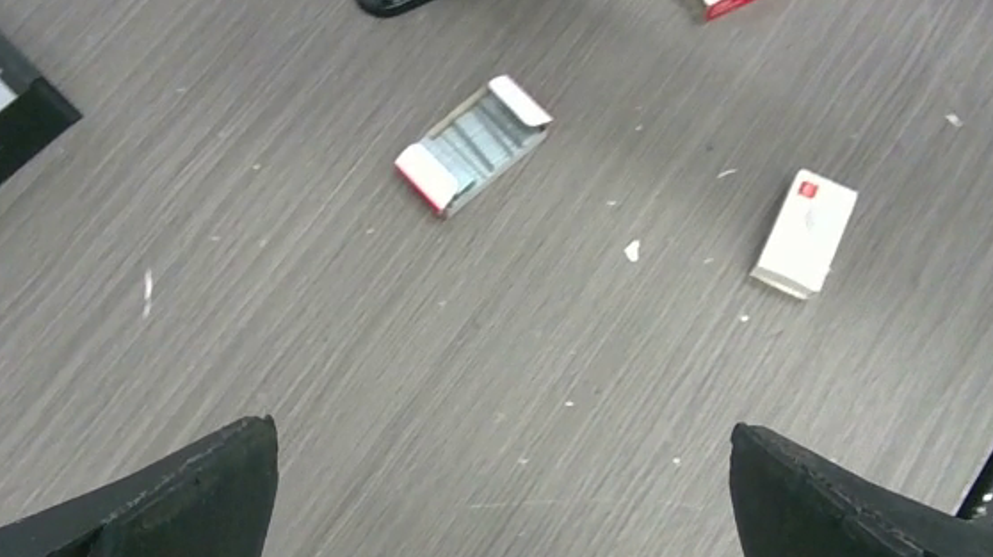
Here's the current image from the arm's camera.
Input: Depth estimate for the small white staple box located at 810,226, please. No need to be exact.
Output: 37 cm
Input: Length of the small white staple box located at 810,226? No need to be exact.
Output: 6 cm
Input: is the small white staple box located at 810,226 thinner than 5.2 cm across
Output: Yes
